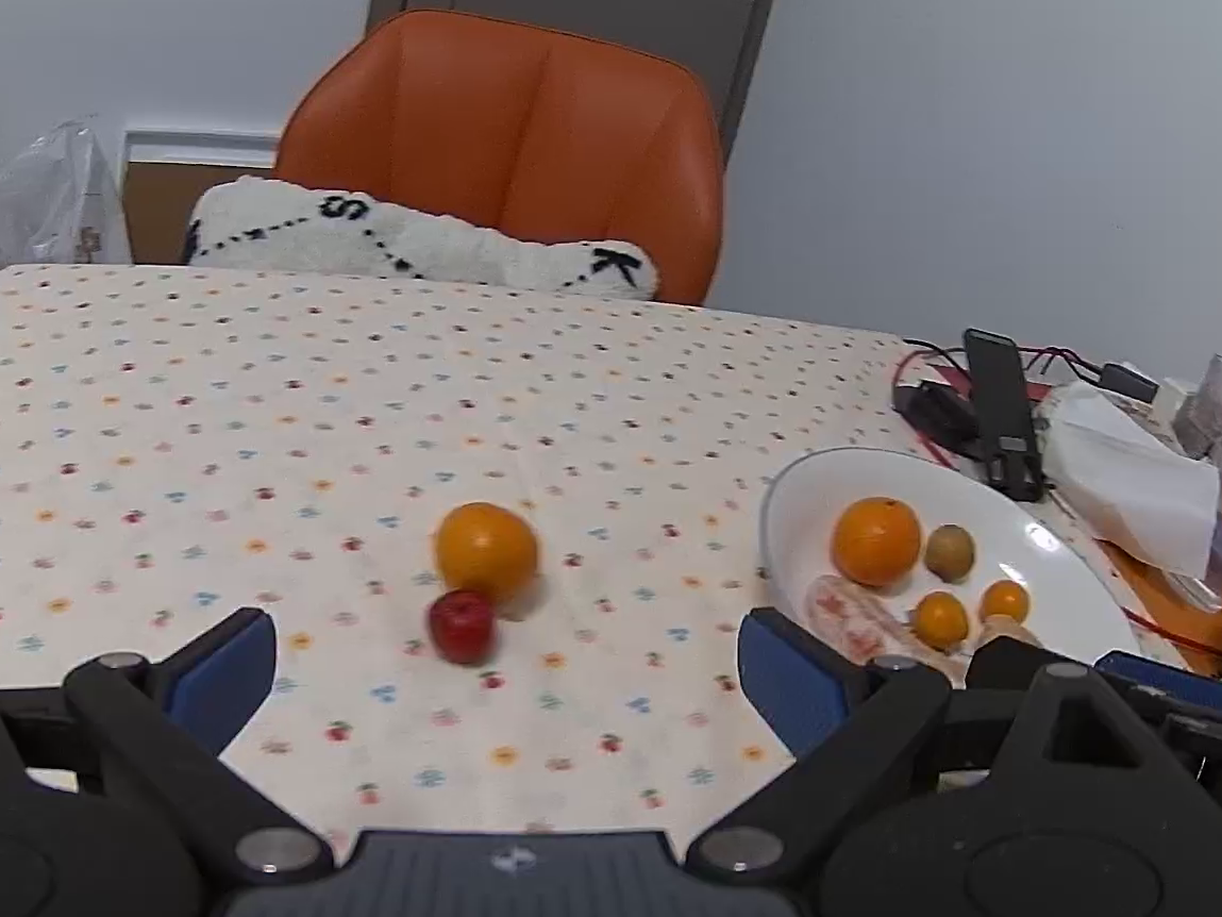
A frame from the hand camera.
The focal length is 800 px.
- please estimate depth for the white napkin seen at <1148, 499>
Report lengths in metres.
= 0.385
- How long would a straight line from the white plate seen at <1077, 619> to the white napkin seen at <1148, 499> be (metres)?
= 0.164
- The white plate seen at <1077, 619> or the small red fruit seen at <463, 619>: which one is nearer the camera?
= small red fruit
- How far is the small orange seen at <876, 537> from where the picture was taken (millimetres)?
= 315
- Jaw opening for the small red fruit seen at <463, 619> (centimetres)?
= 2.2
